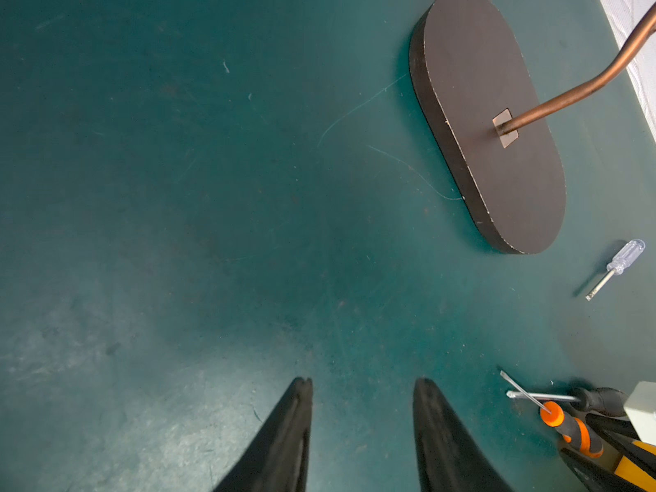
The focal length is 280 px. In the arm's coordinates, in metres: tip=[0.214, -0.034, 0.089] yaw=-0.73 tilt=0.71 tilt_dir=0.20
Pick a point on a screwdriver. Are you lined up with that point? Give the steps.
Screwdriver: pixel (583, 439)
Where the gripper would land if it went straight down: (302, 338)
Error right in the image ≈ 0.264 m
Error up in the image ≈ -0.112 m
Image right, in the arm's axes = (cos(yaw), sin(yaw)) = (cos(-0.73), sin(-0.73)) = (0.745, -0.667)
Image up, in the arm's axes = (-sin(yaw), cos(yaw)) = (0.667, 0.745)
Move = error right × image right + error up × image up = 0.264 × (0.745, -0.667) + (-0.112) × (0.667, 0.745) = (0.122, -0.260) m
Goal = tip + move = (0.214, -0.034) + (0.122, -0.260) = (0.336, -0.294) m
Length of the move = √(0.122² + (-0.260)²) = 0.287 m
Lined up (within 0.02 m)? 0.287 ≥ 0.02, so no
